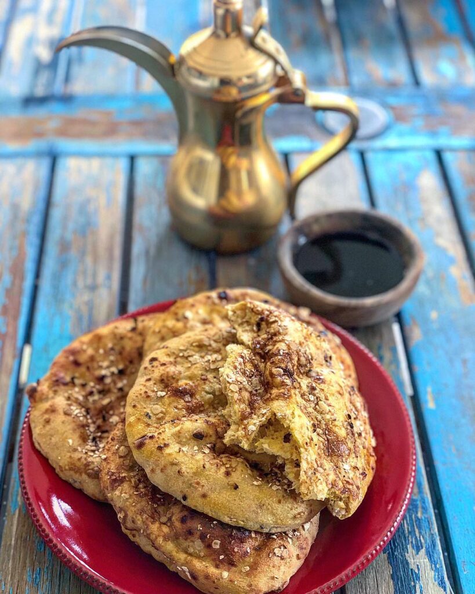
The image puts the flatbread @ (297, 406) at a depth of 0.580 meters.
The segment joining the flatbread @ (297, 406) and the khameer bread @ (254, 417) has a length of 0.026 meters.
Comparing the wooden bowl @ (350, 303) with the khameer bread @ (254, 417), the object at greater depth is the wooden bowl.
